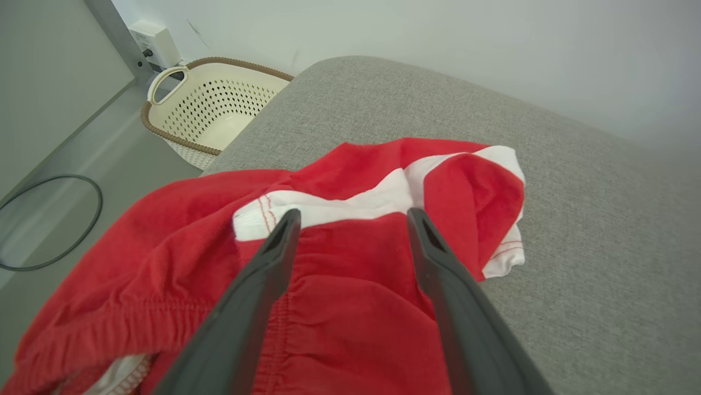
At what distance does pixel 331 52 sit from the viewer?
382 millimetres

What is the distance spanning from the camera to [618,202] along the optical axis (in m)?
0.173

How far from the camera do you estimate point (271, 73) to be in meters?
0.449

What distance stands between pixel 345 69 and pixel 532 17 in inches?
8.69

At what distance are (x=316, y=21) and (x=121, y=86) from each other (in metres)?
0.506

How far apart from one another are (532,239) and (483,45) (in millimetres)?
271

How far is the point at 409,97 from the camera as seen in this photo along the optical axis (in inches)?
8.36

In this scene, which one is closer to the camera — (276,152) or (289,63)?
(276,152)

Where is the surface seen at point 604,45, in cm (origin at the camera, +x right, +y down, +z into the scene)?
(27.6, -17.6, 26.5)

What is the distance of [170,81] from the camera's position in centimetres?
51.5

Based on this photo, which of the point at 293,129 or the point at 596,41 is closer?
the point at 293,129

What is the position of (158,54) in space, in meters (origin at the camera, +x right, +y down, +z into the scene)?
(-0.375, -0.302, 0.493)

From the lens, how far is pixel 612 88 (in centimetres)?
29.1

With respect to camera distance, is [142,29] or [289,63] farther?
[142,29]

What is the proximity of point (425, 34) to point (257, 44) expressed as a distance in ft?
0.868

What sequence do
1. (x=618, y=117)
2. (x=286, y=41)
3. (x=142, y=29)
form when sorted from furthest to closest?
(x=142, y=29), (x=286, y=41), (x=618, y=117)

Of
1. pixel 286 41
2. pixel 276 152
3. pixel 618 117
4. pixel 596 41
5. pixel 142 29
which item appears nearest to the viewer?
pixel 276 152

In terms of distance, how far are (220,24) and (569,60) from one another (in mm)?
494

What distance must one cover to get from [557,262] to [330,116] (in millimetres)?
176

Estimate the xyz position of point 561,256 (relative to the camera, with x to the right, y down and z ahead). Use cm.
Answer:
(12.8, 2.9, 15.3)

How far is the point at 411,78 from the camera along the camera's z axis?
0.233m

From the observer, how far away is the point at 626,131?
1.047 ft

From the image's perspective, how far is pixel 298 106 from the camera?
20.0 cm
